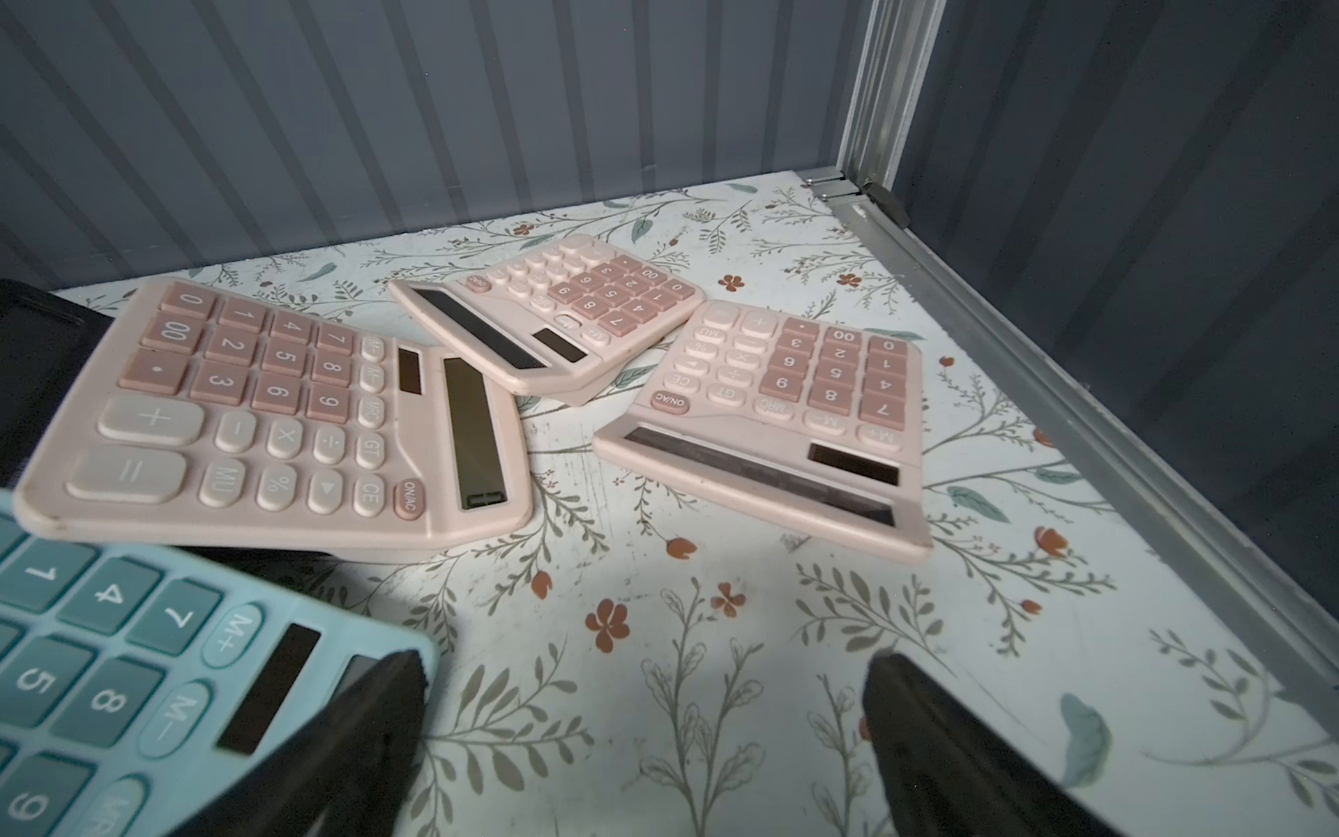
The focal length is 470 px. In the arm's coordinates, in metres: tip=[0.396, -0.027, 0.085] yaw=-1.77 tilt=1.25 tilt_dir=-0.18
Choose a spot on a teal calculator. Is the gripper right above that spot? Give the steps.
Teal calculator: at (146, 667)
Spot straight below the gripper: (664, 766)
Error right in the picture ≈ -0.148 m
Error up in the picture ≈ 0.014 m
Picture right, in the arm's axes = (cos(yaw), sin(yaw)) = (cos(-1.77), sin(-1.77)) = (-0.198, -0.980)
Picture up, in the arm's axes = (-sin(yaw), cos(yaw)) = (0.980, -0.198)
Move = error right × picture right + error up × picture up = -0.148 × (-0.198, -0.980) + 0.014 × (0.980, -0.198) = (0.043, 0.142) m
New position = tip + move = (0.396, -0.027) + (0.043, 0.142) = (0.439, 0.115) m
Length of the move = √(0.043² + 0.142²) = 0.148 m
Lined up (within 0.02 m)? 0.148 ≥ 0.02, so no
